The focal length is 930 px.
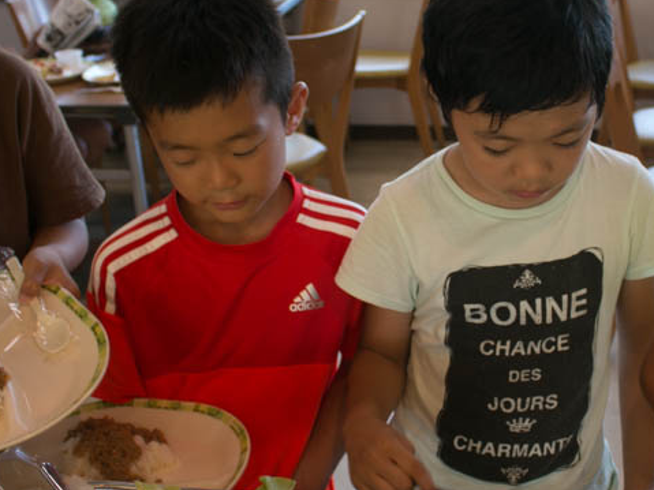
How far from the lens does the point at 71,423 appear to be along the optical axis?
1.09 m

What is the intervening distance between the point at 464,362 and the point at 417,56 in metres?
3.39

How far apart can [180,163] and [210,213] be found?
0.11 meters

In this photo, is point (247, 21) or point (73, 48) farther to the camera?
point (73, 48)

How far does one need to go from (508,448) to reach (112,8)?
3.91 meters

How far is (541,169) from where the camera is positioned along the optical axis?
905 mm

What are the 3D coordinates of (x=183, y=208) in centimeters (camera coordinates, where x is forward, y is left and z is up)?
(123, 19, 5)

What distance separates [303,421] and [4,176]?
57 centimetres

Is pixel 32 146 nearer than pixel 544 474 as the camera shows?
No

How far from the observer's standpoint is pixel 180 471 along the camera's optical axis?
1.00m

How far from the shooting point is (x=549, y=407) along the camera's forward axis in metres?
1.04

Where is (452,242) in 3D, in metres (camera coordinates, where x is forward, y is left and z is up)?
(1.02, -0.14, 0.00)

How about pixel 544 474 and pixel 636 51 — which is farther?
pixel 636 51

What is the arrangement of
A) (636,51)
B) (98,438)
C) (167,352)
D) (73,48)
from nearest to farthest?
1. (98,438)
2. (167,352)
3. (73,48)
4. (636,51)

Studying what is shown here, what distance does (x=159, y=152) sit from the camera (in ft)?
3.71

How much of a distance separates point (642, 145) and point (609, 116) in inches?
21.8

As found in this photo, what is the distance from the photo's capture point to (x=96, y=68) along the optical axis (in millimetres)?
3319

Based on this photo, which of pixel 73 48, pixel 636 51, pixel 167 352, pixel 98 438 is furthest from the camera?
pixel 636 51

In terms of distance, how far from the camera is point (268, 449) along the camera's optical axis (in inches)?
45.6

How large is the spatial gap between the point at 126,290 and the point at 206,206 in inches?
6.9

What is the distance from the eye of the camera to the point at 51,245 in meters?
1.35

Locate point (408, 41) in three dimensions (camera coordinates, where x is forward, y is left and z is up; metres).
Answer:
(4.96, -0.44, 1.10)

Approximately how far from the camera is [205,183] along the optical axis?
1087 millimetres
